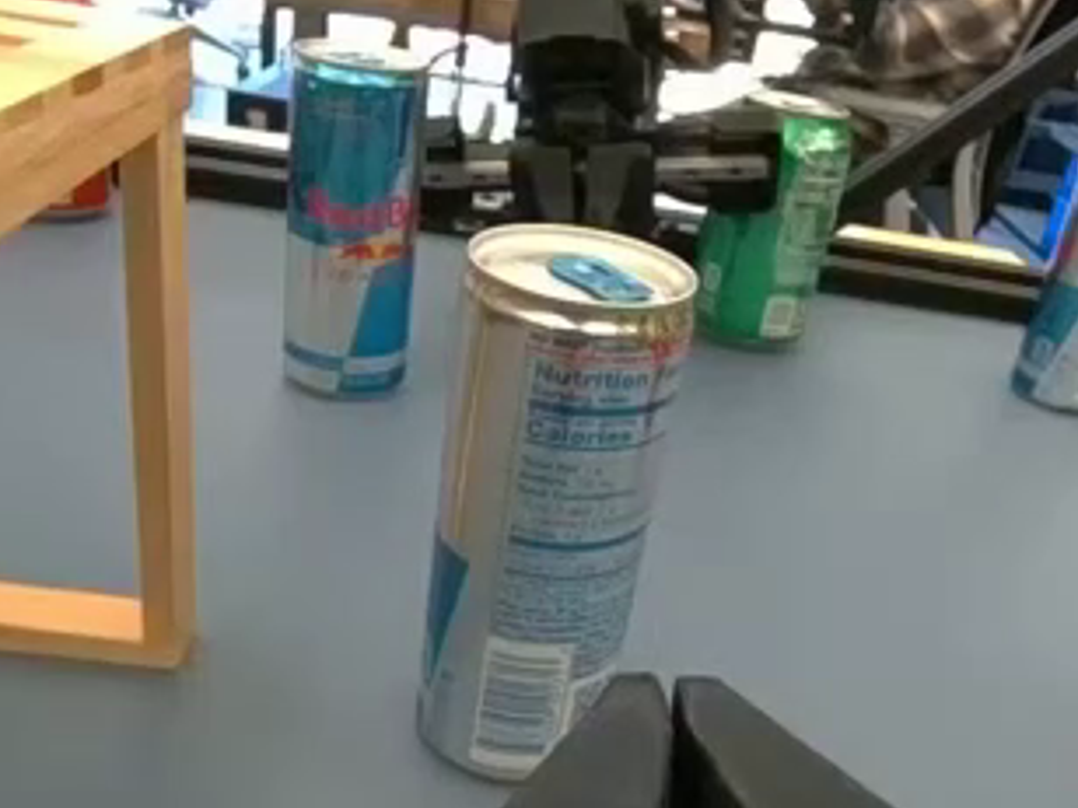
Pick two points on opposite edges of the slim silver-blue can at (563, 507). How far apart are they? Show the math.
True size ≈ 5.1 cm
Edges: (443, 493), (648, 518)
Size in pixels = sqrt((648 - 443)^2 + (518 - 493)^2) = 207 px
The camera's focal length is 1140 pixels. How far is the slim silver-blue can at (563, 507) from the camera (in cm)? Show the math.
Depth = focal length * true size / size in pixels = 1140 * 5.1 / 207 = 28.1 cm
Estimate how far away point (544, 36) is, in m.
0.495
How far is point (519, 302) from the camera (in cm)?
24.2
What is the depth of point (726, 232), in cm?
58.3
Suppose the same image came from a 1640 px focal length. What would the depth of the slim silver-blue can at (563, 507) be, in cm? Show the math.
Depth = focal length * true size / size in pixels = 1640 * 5.1 / 207 = 40.4 cm
